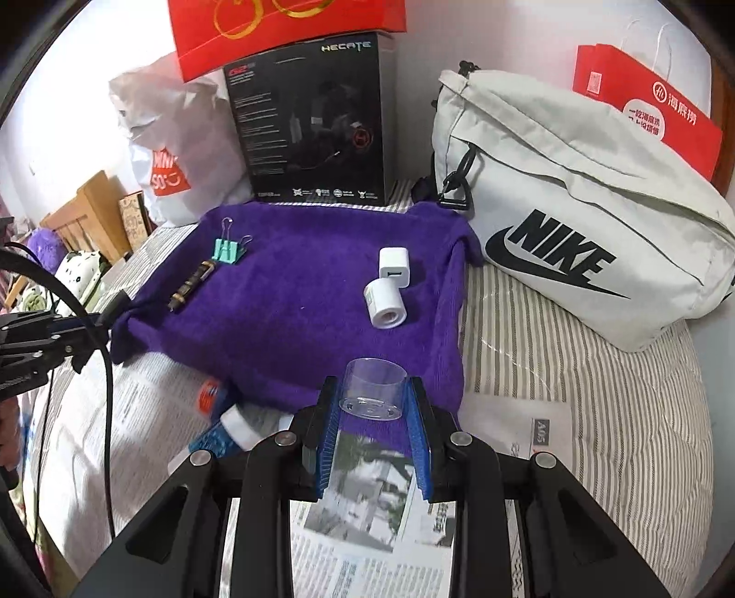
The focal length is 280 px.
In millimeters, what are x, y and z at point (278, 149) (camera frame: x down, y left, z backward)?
(-222, 130, -322)

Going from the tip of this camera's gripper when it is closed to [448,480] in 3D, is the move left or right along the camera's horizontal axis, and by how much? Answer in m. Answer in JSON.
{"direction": "right", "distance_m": 0.019}

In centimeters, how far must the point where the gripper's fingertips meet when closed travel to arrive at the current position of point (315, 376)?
9.5

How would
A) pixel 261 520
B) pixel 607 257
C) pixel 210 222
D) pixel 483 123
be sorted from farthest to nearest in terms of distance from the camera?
pixel 210 222 > pixel 483 123 > pixel 607 257 > pixel 261 520

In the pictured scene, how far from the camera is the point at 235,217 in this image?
33.4 centimetres

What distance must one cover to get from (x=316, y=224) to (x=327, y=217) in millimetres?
16

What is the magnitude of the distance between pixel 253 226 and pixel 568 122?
37.5cm

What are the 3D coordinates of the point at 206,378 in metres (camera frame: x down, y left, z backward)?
(0.059, 0.151, -0.217)

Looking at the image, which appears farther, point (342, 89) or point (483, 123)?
point (342, 89)

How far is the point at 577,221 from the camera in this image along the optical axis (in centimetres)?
17.4

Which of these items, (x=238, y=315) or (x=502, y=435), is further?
(x=238, y=315)

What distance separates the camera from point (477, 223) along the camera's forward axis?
9.75 inches

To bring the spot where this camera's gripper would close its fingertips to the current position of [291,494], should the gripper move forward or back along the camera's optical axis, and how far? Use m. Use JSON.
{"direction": "back", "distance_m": 0.068}

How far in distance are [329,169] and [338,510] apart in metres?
0.370

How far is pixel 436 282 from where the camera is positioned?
259 millimetres

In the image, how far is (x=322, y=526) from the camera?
145 millimetres

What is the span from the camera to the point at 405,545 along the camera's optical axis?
5.26 inches

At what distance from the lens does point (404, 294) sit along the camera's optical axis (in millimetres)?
257

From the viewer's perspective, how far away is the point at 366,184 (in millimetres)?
345

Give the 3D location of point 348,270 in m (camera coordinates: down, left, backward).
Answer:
(-0.042, 0.025, -0.281)

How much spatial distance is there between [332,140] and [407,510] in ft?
1.248

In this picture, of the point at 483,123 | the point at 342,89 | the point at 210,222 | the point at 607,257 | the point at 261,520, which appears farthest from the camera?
the point at 210,222

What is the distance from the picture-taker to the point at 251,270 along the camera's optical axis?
294 mm

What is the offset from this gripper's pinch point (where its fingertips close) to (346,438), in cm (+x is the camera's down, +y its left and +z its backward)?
(5.1, 2.0, -5.5)

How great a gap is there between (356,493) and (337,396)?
0.101 meters

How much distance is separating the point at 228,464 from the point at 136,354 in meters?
0.281

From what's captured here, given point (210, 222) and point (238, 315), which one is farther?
point (210, 222)
